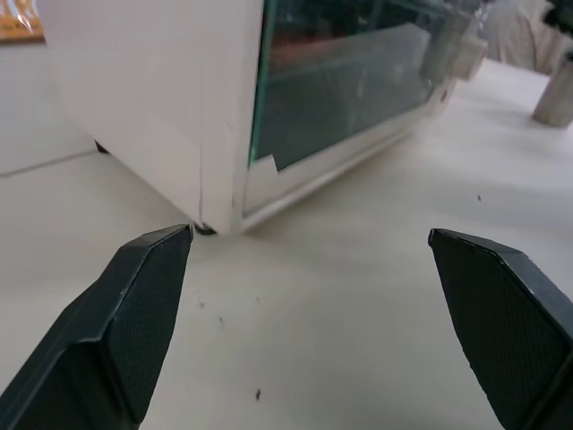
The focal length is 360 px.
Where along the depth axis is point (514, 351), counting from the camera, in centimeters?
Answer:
It's 7 cm away.
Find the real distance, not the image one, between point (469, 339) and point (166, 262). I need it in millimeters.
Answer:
Just about 72 mm.
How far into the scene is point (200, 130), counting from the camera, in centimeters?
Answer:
15 cm, roughly.
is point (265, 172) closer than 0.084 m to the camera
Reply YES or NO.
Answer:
NO
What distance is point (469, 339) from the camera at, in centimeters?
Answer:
That's 8 cm.
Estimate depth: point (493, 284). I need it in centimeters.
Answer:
Roughly 7 cm.
